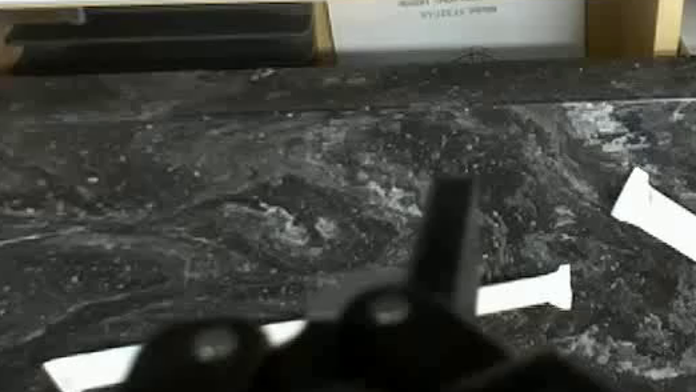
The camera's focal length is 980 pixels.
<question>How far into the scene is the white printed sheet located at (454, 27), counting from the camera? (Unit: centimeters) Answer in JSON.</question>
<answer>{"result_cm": 56.3}</answer>
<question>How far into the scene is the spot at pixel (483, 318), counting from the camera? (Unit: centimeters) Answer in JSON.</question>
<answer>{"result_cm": 49.9}</answer>
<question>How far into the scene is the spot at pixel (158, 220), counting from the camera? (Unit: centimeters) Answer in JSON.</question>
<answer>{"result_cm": 46.8}</answer>
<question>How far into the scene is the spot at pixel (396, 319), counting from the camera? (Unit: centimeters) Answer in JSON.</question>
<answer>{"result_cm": 11.6}</answer>
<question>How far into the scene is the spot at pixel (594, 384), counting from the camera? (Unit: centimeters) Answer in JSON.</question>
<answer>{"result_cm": 9.4}</answer>
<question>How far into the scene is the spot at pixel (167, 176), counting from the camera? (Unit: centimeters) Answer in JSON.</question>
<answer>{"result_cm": 45.3}</answer>
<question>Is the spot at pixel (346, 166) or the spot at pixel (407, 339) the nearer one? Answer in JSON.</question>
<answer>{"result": "spot at pixel (407, 339)"}</answer>
